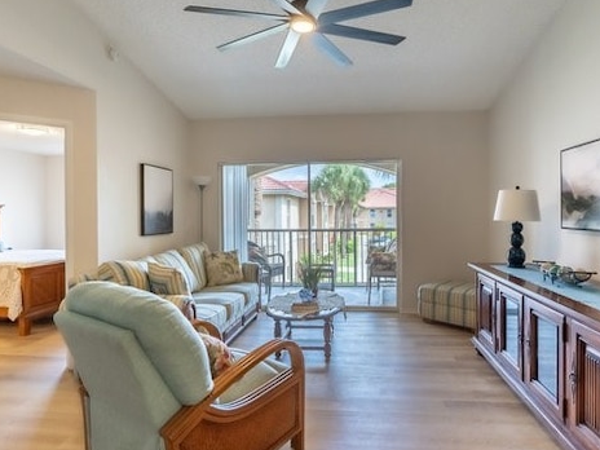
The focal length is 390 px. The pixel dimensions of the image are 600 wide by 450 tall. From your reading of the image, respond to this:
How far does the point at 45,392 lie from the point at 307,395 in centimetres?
183

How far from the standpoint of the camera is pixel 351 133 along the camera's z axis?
4.73 metres

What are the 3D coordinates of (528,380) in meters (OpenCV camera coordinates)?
(1.41, 0.96, 2.32)

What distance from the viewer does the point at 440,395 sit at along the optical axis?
2601 mm

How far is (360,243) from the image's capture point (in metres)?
5.28

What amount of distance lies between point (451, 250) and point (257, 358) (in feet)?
11.4

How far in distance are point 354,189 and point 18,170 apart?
5.68m

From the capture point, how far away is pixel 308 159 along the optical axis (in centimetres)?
484

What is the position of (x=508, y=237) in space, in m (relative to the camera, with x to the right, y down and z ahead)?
(2.16, 0.13, 3.88)

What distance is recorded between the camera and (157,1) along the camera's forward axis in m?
3.01

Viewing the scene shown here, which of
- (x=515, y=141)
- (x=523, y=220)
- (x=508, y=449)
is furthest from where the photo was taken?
(x=515, y=141)

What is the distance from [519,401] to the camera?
8.13 ft

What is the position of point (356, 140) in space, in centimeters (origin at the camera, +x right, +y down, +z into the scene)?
(70, -104, 472)

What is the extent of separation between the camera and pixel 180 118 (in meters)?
4.88

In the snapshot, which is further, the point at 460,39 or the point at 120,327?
the point at 460,39

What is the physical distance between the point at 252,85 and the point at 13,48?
6.98 ft

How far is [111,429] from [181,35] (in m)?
3.02

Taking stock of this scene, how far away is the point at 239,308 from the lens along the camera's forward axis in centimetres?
385

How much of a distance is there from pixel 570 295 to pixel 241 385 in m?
1.84

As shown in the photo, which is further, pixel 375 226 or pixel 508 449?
pixel 375 226

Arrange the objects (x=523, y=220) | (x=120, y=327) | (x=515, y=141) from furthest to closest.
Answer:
(x=515, y=141) → (x=523, y=220) → (x=120, y=327)

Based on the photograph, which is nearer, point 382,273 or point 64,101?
point 64,101

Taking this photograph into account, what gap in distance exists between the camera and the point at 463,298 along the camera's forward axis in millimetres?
3872
